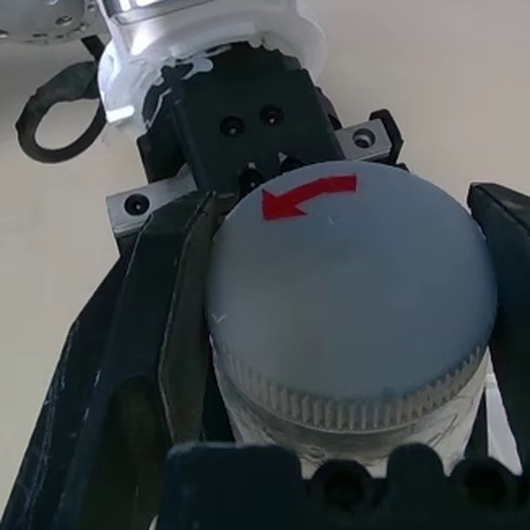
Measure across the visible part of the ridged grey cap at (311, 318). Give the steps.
Physical size ≈ 4.5 cm
Edges: (208, 318), (495, 318)
Size in pixels = 495 - 208 = 287 px
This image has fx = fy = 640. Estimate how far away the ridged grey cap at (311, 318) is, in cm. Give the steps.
Depth = focal length × physical size / size in pixels = 640 × 4.5 / 287 = 10.0 cm
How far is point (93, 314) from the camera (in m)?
0.086
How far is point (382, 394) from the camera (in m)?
0.091
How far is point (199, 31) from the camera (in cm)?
16.1
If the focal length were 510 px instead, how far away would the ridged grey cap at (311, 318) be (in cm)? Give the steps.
Depth = focal length × physical size / size in pixels = 510 × 4.5 / 287 = 8.0 cm
